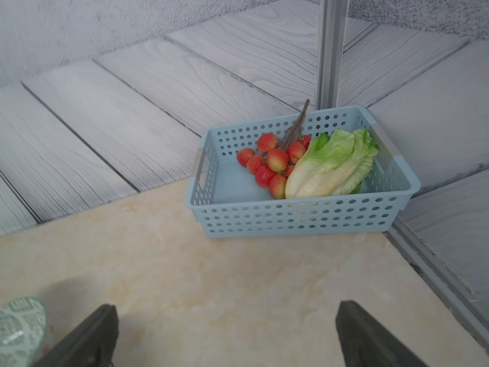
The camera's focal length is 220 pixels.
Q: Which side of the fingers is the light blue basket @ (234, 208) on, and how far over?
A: Right 13 millimeters
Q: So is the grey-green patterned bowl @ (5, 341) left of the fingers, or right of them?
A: Left
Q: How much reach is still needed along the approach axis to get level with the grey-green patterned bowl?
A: 108 millimeters
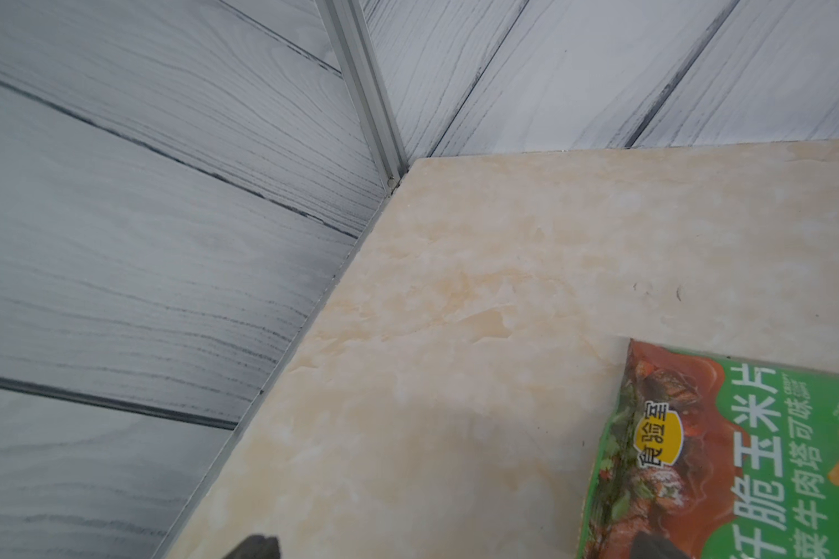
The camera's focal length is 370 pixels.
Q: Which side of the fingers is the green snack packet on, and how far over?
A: Right 138 millimeters
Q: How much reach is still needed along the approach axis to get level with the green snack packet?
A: 43 millimeters
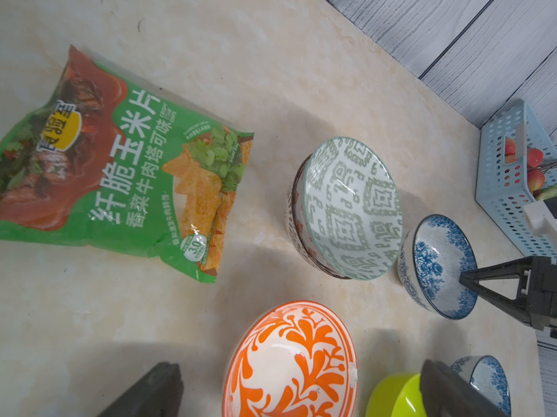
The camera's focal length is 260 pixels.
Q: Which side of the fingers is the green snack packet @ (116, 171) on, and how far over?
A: Left 110 millimeters
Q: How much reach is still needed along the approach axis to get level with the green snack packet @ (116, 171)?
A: 95 millimeters
